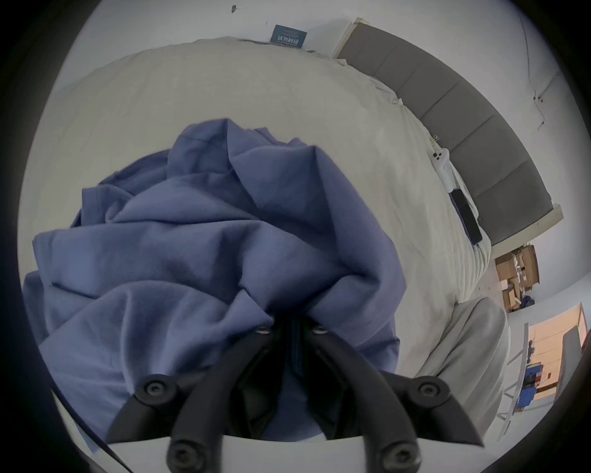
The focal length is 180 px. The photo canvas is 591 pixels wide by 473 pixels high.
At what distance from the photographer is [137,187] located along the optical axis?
11.8 cm

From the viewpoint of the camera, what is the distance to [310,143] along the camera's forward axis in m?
0.212

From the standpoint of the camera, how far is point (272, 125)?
202mm

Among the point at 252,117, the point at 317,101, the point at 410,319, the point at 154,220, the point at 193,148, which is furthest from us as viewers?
the point at 317,101

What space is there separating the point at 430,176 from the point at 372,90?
36.6 cm

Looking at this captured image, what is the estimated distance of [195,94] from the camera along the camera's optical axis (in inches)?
7.16

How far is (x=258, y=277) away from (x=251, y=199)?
0.068 m

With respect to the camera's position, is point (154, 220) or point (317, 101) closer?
point (154, 220)

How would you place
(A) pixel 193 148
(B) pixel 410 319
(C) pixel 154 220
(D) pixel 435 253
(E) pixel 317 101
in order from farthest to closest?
1. (E) pixel 317 101
2. (D) pixel 435 253
3. (B) pixel 410 319
4. (A) pixel 193 148
5. (C) pixel 154 220

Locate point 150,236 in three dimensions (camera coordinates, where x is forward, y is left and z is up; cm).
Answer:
(10.6, 10.7, 0.1)

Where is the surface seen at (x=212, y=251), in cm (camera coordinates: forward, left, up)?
(11.4, 5.7, -1.0)

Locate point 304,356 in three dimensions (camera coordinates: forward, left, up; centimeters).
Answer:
(7.9, -0.5, -6.1)

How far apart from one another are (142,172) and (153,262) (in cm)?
9.2

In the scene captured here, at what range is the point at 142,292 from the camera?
89 mm

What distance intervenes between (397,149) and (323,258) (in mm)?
329

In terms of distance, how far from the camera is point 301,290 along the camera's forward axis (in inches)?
4.35

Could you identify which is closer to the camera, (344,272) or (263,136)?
(344,272)

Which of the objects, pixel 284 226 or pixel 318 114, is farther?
pixel 318 114

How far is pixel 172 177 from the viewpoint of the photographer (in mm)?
129

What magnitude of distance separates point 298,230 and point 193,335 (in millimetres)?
102

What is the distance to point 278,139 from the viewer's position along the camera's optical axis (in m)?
0.195

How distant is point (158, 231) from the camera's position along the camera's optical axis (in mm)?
109

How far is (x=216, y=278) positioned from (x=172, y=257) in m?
0.036
